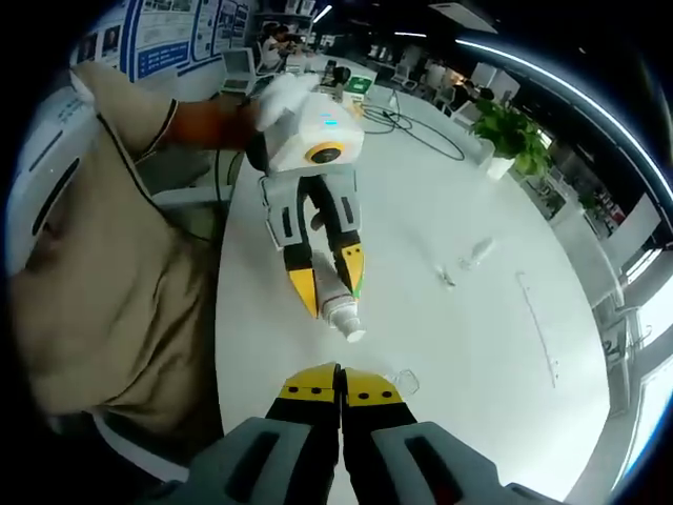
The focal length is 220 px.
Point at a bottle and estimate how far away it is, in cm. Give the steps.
Pixel: (338, 305)
Endpoints: (319, 307), (347, 287)
Span in the image = sqrt((347 - 319)**2 + (307 - 287)**2) = 34 px
True span ~ 3.0 cm
Depth = focal length * true span / span in the image = 220 * 3.0 / 34 = 19.4 cm
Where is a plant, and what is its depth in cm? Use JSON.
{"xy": [506, 126], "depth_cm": 51.6}
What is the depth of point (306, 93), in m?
0.127
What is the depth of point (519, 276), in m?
0.408
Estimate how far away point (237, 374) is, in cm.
18.6
